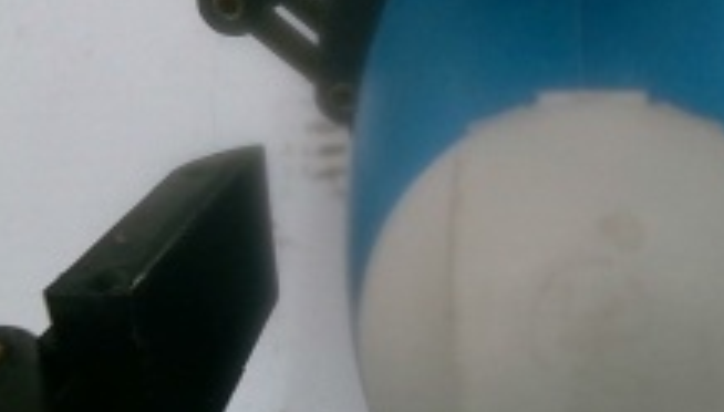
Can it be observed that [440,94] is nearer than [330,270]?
Yes

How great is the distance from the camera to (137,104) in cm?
37.8

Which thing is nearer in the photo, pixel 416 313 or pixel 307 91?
pixel 416 313

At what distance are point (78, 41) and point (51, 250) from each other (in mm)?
108

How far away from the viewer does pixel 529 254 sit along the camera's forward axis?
0.137ft

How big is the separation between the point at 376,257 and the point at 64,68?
380 millimetres

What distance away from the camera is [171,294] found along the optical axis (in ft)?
0.255

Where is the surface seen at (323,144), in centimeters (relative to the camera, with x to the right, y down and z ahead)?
(-1.7, -3.0, 34.8)

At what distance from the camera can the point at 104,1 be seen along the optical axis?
0.385 m

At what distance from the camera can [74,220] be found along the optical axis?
0.387m

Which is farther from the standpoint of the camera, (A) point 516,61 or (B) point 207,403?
(B) point 207,403

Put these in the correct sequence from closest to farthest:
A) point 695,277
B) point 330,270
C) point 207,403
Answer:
point 695,277 → point 207,403 → point 330,270

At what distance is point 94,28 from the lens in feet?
1.266

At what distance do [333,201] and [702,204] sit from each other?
309 mm

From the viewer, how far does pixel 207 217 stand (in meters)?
0.085

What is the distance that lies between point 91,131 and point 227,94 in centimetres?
7.6

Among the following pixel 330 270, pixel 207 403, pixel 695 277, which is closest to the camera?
pixel 695 277

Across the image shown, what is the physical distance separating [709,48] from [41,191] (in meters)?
0.391

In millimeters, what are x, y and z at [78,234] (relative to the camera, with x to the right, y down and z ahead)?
(-141, 14, 386)

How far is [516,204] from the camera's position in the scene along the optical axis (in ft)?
0.144

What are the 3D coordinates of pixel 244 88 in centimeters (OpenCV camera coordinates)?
(-5.6, -5.8, 36.1)

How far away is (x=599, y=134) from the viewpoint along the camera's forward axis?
0.127 ft
